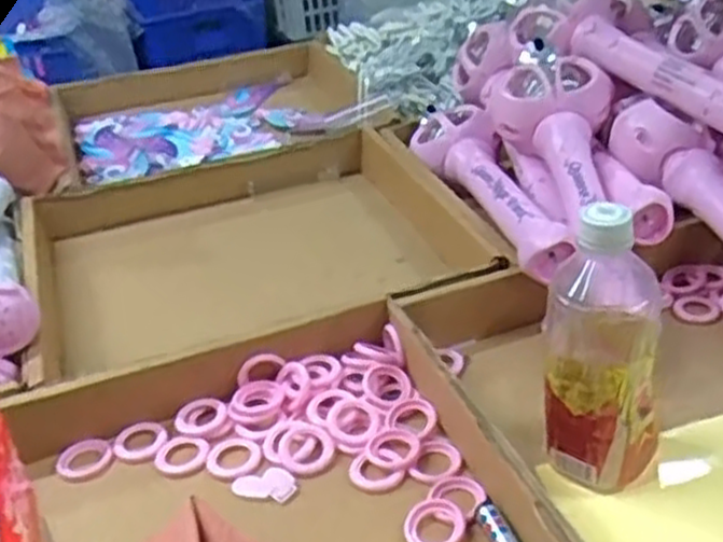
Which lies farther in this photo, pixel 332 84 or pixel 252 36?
pixel 252 36

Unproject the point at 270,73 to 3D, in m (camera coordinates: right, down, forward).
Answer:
(-0.134, -0.294, 1.280)

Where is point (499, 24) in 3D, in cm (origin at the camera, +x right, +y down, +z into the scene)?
(15.3, -27.3, 93.2)

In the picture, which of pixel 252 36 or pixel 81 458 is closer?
pixel 81 458

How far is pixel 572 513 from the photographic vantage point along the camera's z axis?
1.703ft

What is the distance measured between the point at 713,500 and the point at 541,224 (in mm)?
259

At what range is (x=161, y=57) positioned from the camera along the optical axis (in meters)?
2.280

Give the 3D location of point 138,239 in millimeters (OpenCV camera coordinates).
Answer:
(-222, -31, 866)

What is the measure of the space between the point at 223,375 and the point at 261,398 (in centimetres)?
3.2

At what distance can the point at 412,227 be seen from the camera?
2.777 ft

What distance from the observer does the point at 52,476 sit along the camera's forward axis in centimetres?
60.7

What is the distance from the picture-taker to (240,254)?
32.85 inches

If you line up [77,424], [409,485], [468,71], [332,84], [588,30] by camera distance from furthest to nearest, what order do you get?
1. [332,84]
2. [468,71]
3. [588,30]
4. [77,424]
5. [409,485]

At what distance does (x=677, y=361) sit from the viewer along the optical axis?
0.611 metres

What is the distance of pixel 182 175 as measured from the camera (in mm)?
937

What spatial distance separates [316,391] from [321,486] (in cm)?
8.6

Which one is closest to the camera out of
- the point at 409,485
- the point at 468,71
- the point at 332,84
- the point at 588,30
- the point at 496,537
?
the point at 496,537

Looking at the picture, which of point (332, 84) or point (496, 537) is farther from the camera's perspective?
point (332, 84)

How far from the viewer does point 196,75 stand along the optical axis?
1.261 metres

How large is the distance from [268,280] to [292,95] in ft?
1.606

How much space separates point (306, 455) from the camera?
58.9 cm

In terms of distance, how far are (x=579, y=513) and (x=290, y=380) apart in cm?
23.4

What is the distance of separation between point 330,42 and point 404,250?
1.696 ft
